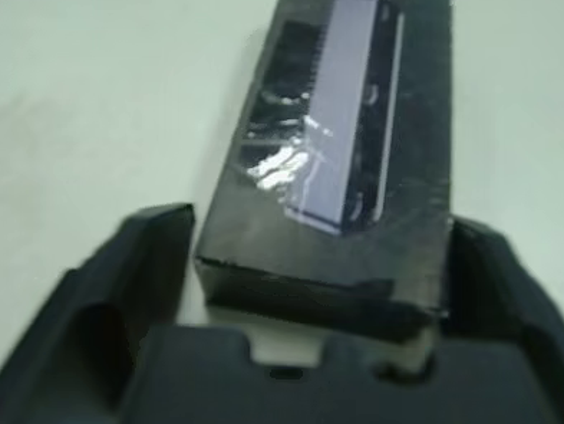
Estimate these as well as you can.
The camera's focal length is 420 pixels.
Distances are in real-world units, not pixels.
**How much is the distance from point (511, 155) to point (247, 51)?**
10.7 centimeters or so.

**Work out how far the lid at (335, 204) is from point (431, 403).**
Roughly 5.6 centimeters.

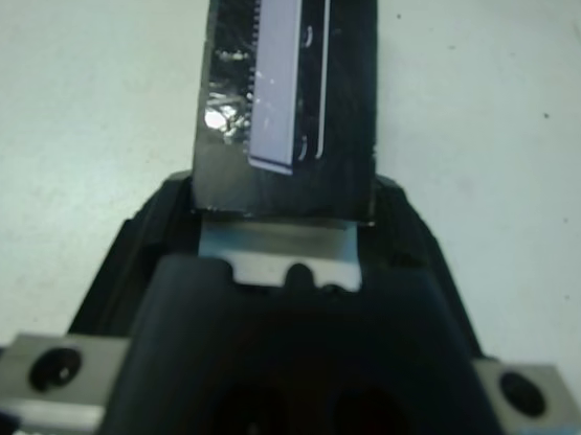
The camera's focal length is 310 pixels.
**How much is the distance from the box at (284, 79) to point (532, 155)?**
13.8 centimeters or so.

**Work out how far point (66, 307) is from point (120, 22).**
Roughly 12.4 centimeters.

